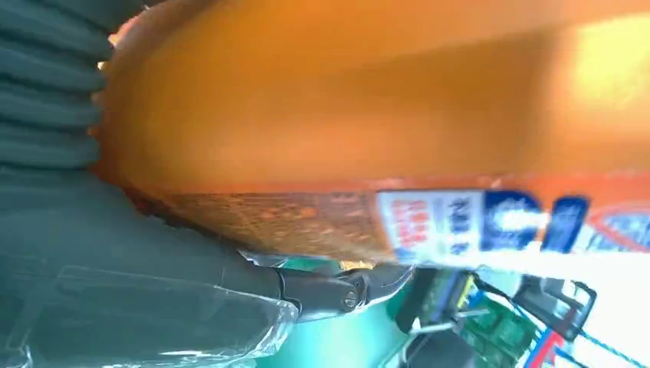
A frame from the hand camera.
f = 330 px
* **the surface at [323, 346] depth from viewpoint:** 0.522 metres
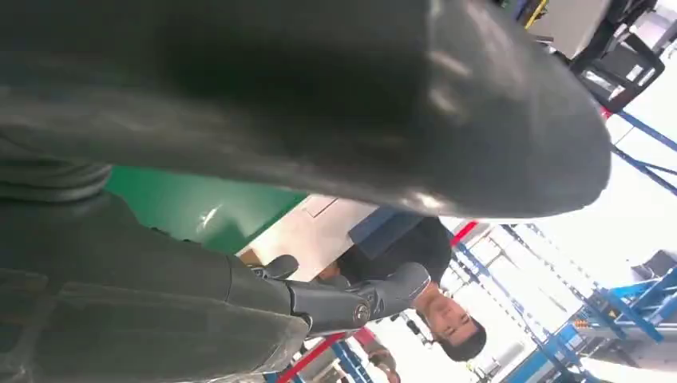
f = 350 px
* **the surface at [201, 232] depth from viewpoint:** 0.606 metres
